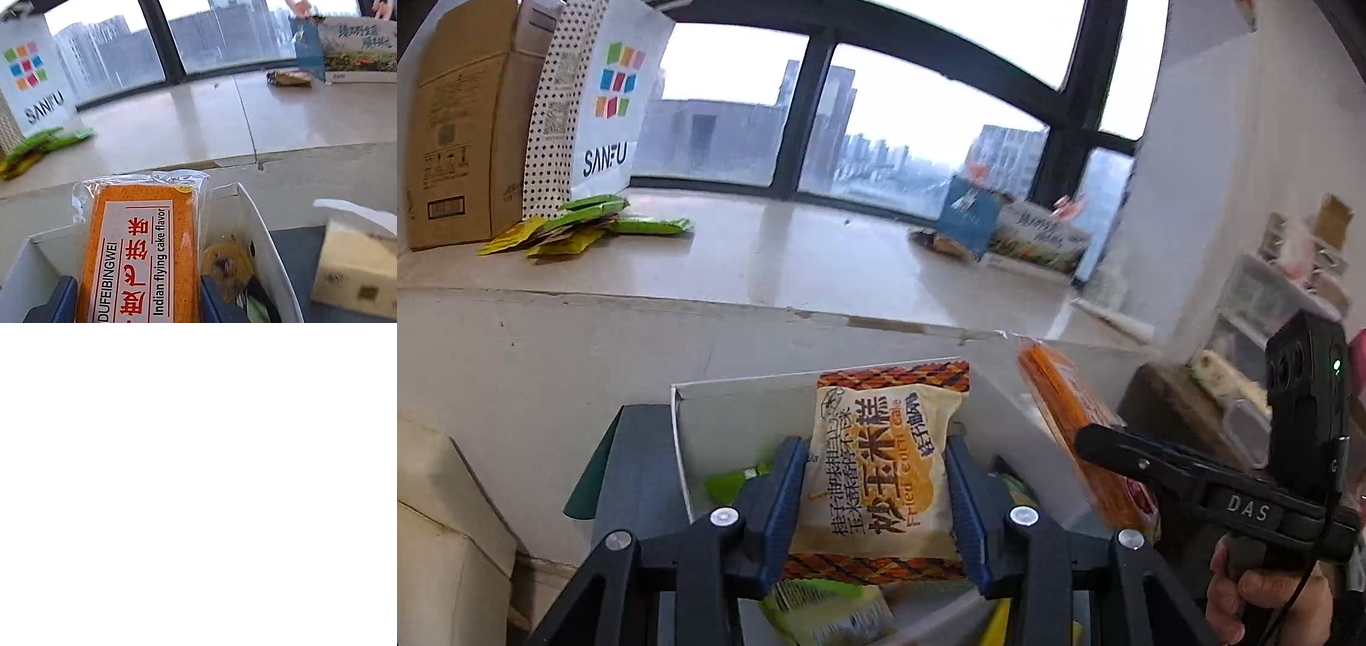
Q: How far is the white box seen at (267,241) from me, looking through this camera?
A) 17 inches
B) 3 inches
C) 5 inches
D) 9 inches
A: D) 9 inches
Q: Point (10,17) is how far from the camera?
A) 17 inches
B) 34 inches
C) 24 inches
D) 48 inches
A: C) 24 inches
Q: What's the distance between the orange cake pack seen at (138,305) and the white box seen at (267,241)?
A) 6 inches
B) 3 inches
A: A) 6 inches
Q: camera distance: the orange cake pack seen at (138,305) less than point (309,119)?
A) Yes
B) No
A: A) Yes
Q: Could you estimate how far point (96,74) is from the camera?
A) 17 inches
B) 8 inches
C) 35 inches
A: C) 35 inches
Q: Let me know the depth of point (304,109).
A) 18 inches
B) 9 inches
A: A) 18 inches
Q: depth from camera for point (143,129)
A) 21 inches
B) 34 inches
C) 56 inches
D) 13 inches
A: A) 21 inches
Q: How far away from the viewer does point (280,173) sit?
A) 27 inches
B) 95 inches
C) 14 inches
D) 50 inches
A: C) 14 inches
